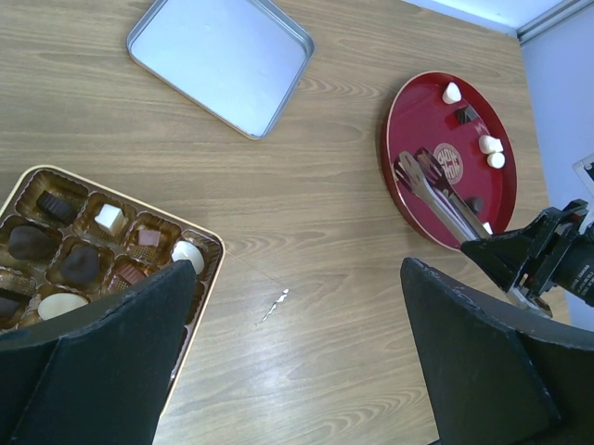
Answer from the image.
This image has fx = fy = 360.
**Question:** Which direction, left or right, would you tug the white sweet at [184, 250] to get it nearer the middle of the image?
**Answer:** Right

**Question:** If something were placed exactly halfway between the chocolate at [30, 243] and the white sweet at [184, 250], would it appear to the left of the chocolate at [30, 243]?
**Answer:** No

